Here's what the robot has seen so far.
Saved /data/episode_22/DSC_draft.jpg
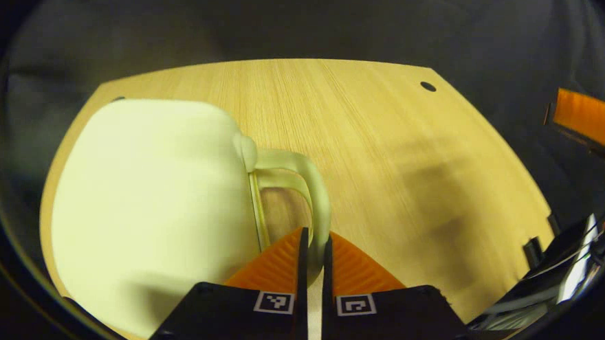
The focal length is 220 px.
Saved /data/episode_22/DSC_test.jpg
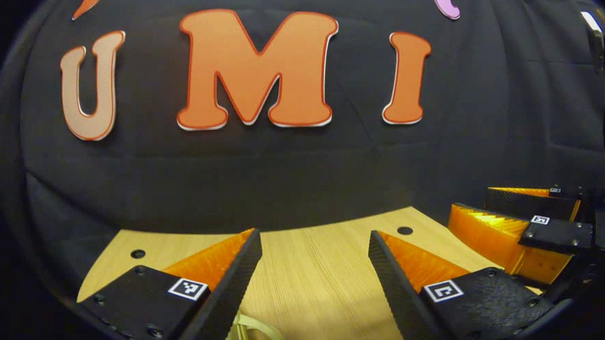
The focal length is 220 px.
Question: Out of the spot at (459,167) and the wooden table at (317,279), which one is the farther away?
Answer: spot at (459,167)

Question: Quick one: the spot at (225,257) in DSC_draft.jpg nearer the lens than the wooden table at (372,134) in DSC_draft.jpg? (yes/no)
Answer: Yes.

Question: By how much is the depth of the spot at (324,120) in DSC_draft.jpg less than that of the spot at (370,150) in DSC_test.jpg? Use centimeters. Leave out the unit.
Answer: 19.0

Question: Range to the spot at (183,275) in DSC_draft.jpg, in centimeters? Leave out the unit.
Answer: 13.2

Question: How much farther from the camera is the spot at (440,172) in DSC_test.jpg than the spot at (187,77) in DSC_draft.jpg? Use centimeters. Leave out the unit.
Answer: 23.7

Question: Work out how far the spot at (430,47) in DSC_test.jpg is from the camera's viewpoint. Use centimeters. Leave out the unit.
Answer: 49.0

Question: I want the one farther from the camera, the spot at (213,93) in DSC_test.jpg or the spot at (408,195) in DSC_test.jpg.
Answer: spot at (408,195) in DSC_test.jpg

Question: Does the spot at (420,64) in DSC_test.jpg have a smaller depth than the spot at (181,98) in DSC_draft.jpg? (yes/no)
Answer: No.

